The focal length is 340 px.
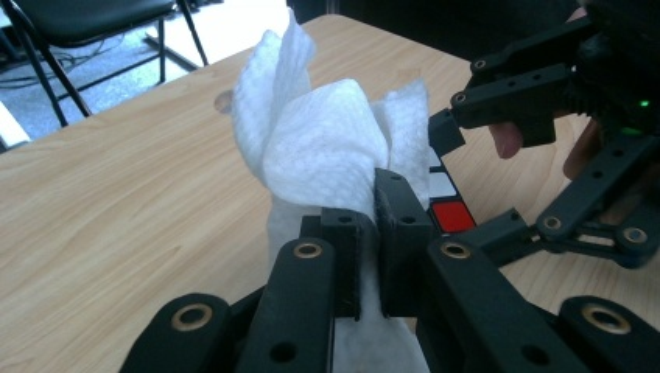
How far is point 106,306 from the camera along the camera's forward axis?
0.656 ft

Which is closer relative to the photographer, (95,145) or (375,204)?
(375,204)

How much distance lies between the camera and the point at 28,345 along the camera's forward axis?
18.5cm

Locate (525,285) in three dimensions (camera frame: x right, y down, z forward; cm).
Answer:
(12.7, 6.4, 21.9)

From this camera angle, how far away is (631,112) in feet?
0.390

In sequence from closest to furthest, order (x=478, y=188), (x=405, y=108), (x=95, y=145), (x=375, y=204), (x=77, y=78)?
1. (x=375, y=204)
2. (x=405, y=108)
3. (x=478, y=188)
4. (x=95, y=145)
5. (x=77, y=78)

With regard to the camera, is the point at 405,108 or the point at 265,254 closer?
the point at 405,108

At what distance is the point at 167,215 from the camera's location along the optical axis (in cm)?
24.7

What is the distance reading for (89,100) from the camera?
4.388ft

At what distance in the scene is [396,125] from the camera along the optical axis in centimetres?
11.1

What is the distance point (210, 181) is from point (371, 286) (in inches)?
8.61

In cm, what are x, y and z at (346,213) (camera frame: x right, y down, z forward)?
(0.4, 0.6, 7.9)

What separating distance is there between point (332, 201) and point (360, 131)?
0.079 feet

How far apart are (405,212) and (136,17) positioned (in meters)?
1.135

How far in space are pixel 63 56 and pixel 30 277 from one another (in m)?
1.854

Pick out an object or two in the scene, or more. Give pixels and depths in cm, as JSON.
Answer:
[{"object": "white wipe", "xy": [327, 146], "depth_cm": 9.0}]

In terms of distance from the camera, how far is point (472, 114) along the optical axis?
0.564 feet

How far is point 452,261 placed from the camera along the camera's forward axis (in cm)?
6.4
